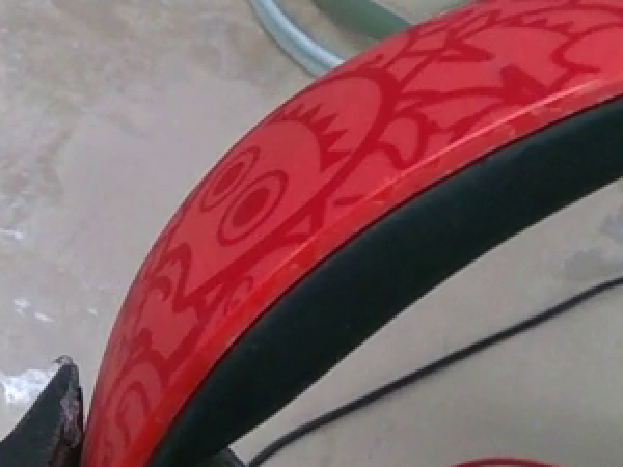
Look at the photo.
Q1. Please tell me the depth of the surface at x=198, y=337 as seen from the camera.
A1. Measured from the camera, the surface at x=198, y=337 is 86 millimetres away.

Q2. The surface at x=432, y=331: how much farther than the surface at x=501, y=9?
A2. Relative to the camera, the surface at x=432, y=331 is deeper than the surface at x=501, y=9 by 290 millimetres.

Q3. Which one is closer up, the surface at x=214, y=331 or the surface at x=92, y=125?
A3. When the surface at x=214, y=331 and the surface at x=92, y=125 are compared by distance to the camera, the closer is the surface at x=214, y=331.

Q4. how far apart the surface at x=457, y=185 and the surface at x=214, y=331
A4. The surface at x=457, y=185 and the surface at x=214, y=331 are 26 millimetres apart.

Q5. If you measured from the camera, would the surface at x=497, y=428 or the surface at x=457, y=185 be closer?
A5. Looking at the surface at x=497, y=428 and the surface at x=457, y=185, the camera sits closer to the surface at x=457, y=185.

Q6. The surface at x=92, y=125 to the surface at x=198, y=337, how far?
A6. The 3D distance between the surface at x=92, y=125 and the surface at x=198, y=337 comes to 315 millimetres.

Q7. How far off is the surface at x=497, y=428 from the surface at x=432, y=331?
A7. The vector from the surface at x=432, y=331 to the surface at x=497, y=428 has a length of 47 millimetres.

